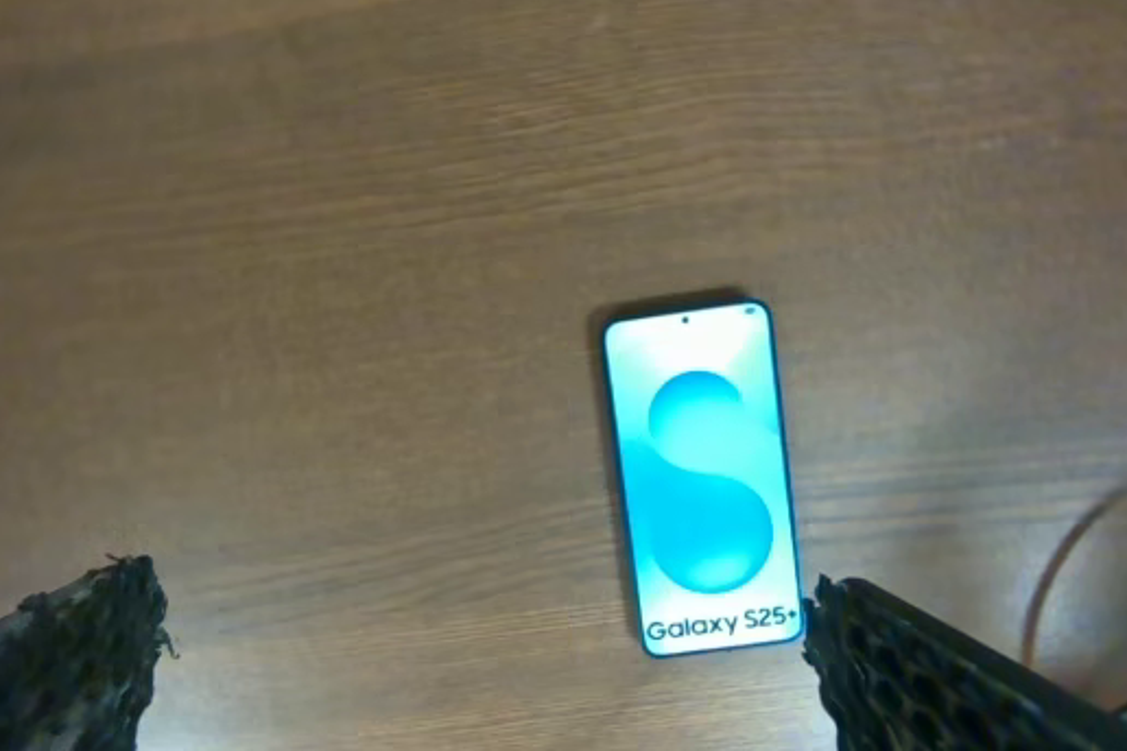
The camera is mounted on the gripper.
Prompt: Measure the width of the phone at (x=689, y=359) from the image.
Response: I'd put it at 7.3 centimeters.

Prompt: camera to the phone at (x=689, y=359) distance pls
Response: The camera is 31.4 centimeters from the phone at (x=689, y=359).

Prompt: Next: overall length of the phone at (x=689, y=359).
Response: It comes to about 15.6 centimeters.

